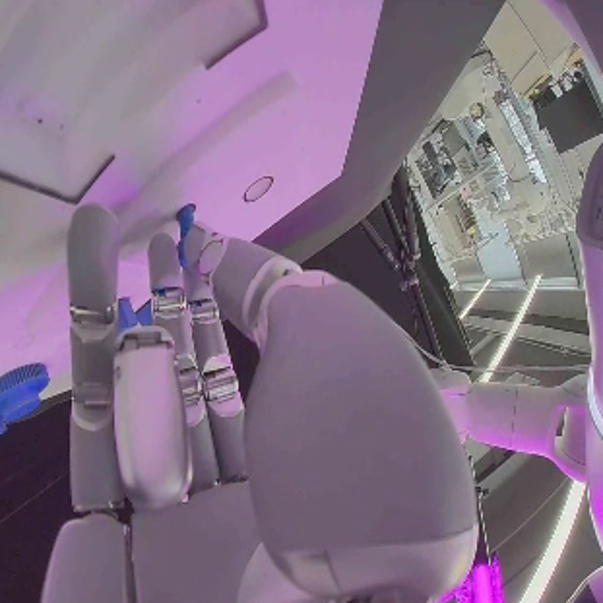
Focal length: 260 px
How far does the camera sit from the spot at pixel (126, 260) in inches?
About 5 inches.
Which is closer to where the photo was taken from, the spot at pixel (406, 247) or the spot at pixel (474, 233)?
The spot at pixel (406, 247) is nearer.
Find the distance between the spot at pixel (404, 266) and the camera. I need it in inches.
It's 27 inches away.
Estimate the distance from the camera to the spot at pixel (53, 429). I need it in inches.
It's about 20 inches away.
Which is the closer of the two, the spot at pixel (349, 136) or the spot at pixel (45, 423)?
Looks like the spot at pixel (349, 136).
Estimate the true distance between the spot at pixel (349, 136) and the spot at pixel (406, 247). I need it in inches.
It's about 22 inches.
